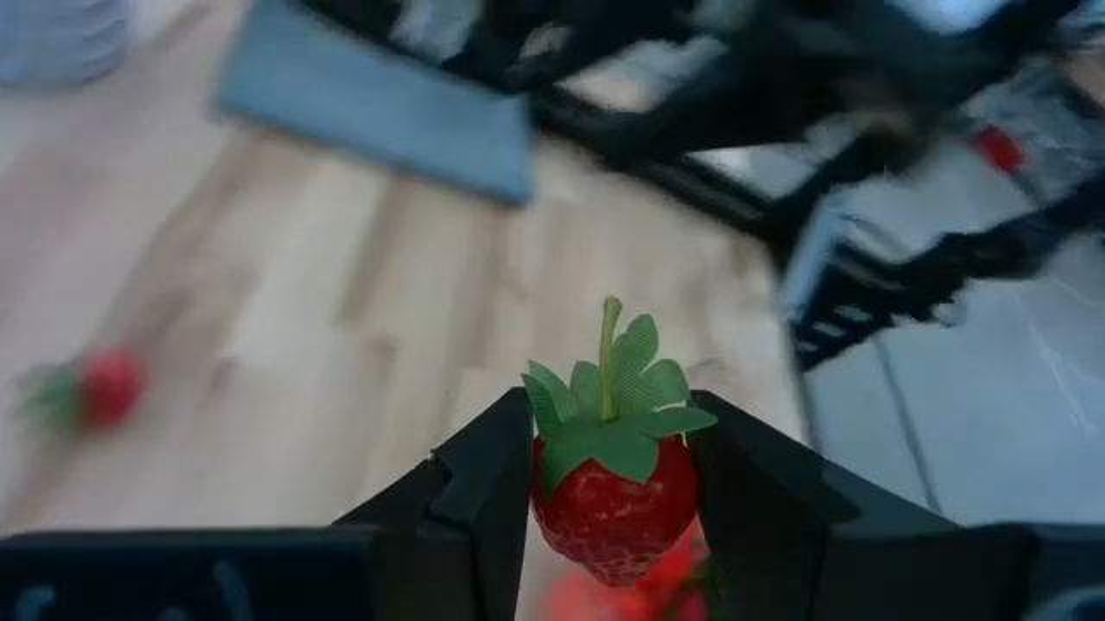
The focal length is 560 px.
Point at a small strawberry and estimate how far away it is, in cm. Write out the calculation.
Position in the image: (615, 480)
Opposite edges: (536, 511), (688, 386)
Span in pixels = √((688 − 536)² + (511 − 386)²) = 197 px
True span ≈ 3.4 cm
Distance = focal length × true span ÷ span in pixels = 560 × 3.4 ÷ 197 = 9.7 cm
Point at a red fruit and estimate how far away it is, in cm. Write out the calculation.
Position in the image: (612, 520)
Opposite edges: (536, 512), (695, 510)
Span in pixels = √((695 − 536)² + (512 − 510)²) = 159 px
True span ≈ 2.7 cm
Distance = focal length × true span ÷ span in pixels = 560 × 2.7 ÷ 159 = 9.5 cm
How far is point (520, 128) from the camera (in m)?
0.505
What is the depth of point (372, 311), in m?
0.354
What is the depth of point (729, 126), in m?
0.195
